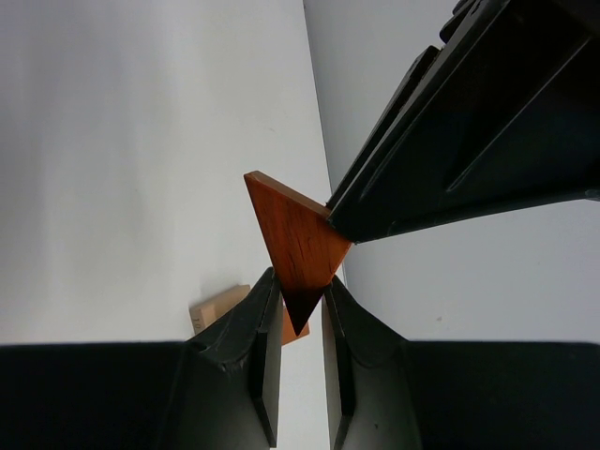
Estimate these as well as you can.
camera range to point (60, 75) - 25.1cm.
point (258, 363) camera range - 6.1cm.
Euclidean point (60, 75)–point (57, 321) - 16.6cm.
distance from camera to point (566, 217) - 56.6cm.
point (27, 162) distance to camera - 22.4cm.
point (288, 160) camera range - 53.7cm.
